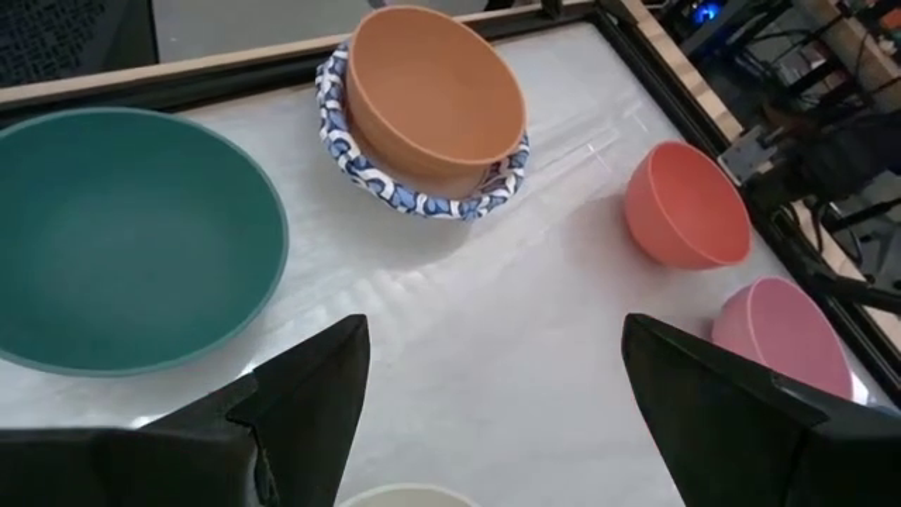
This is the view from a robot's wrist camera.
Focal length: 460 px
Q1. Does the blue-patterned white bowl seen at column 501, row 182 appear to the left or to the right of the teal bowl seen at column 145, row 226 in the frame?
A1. Right.

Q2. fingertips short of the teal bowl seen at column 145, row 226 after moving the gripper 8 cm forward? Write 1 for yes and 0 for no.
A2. 1

